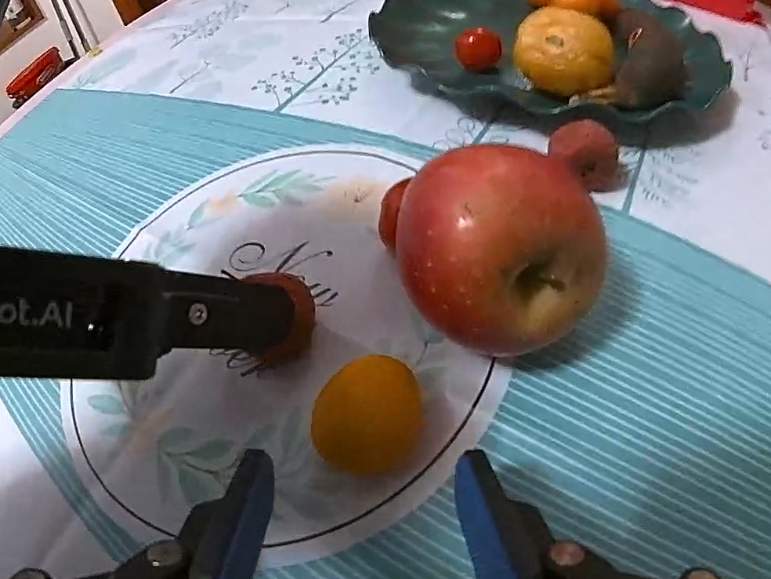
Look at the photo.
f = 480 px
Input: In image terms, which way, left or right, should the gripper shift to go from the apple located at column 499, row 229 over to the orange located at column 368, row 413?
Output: left
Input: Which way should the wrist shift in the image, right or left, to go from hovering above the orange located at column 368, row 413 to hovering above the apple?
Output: right
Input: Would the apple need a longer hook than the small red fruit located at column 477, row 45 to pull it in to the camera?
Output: no
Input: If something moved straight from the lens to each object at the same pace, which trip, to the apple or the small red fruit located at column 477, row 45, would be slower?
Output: the small red fruit
